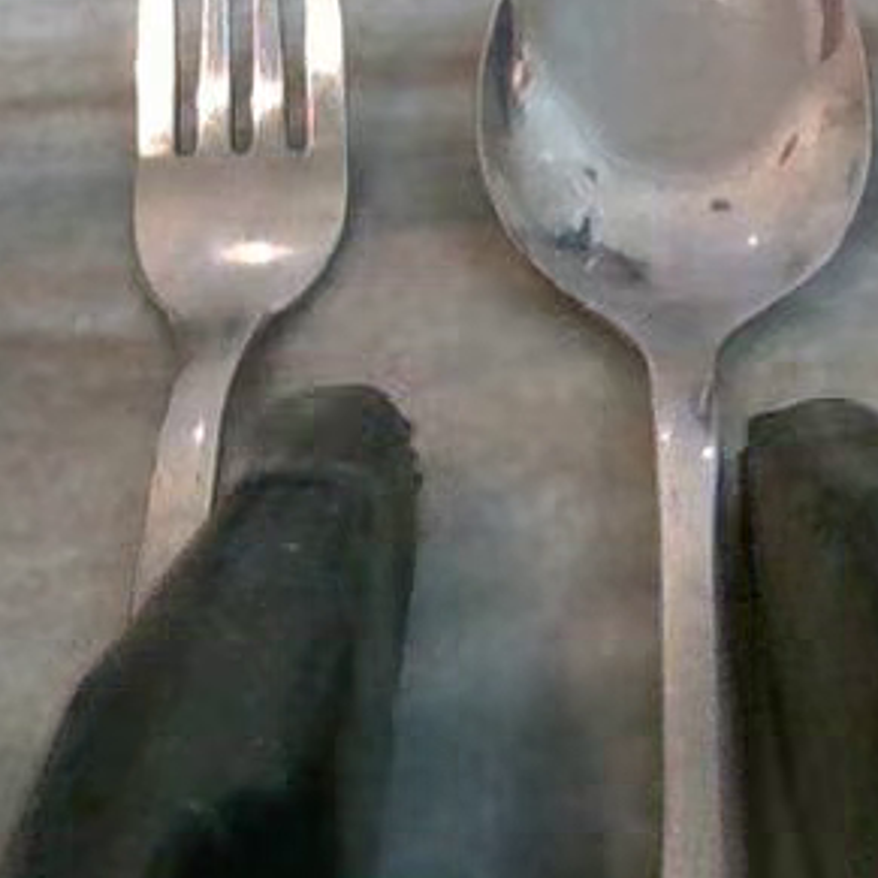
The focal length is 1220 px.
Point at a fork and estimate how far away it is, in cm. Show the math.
Location: (239, 218)
Opposite edges: (137, 185), (345, 185)
Span in pixels = 345 − 137 = 208 px
Physical span ≈ 2.1 cm
Distance = focal length × physical span / span in pixels = 1220 × 2.1 / 208 = 12.3 cm
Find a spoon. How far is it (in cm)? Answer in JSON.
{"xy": [677, 64], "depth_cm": 12.5}
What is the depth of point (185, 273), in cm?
11.5
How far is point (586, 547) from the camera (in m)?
0.10
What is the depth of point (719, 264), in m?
0.11
